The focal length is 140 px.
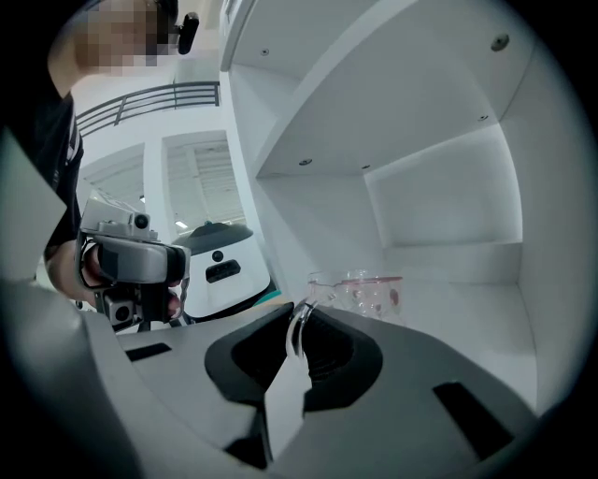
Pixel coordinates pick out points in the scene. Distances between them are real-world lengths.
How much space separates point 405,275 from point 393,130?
25.6 centimetres

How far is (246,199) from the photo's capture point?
3.827ft

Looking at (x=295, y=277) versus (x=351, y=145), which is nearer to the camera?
(x=351, y=145)

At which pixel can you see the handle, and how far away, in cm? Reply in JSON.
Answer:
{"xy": [292, 329], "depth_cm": 9.5}

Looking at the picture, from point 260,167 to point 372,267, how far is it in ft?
0.828

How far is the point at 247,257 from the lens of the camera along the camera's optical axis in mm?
713

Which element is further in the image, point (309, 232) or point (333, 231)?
point (333, 231)

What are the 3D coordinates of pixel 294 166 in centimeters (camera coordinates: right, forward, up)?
(-0.5, 15.0, 8.0)

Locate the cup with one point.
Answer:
(360,293)

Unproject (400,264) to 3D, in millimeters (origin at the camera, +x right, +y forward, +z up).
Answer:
(207, 252, -55)

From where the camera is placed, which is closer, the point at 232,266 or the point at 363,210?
the point at 363,210

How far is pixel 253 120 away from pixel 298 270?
0.210 metres

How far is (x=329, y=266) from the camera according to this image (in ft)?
0.639

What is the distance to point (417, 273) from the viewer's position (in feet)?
0.725

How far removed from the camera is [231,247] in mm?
661

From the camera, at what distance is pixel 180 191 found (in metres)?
2.176

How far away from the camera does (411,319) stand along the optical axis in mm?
154

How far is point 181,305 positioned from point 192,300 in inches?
23.35

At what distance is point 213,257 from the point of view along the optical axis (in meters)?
0.600
